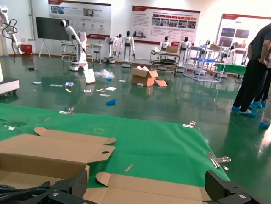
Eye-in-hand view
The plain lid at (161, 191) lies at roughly 0.42 m from the camera.
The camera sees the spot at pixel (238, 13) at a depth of 5.36 m.
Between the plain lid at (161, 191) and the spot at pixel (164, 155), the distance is 0.16 m.
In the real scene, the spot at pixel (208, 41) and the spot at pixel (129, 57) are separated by 2.82 m, point to point.
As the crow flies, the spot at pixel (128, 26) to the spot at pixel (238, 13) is 3.71 m.
